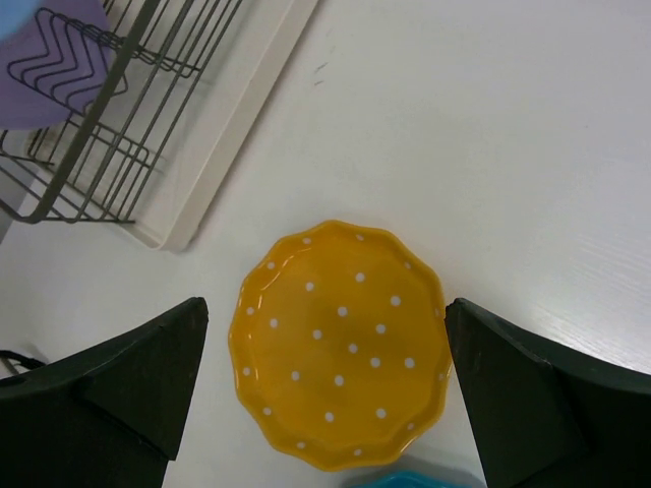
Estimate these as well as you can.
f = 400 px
[request] Locate the scalloped yellow plate with one point.
[reply] <341, 346>
[request] What's the 3D distance pixel <197, 469> to pixel <76, 83>, in centimetres? Digits only.
[reply] 42.4
[request] camera to pixel <263, 131> distance pls
Answer in centimetres. Digits only.
[reply] 41.5
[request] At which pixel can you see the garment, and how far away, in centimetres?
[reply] Garment not found
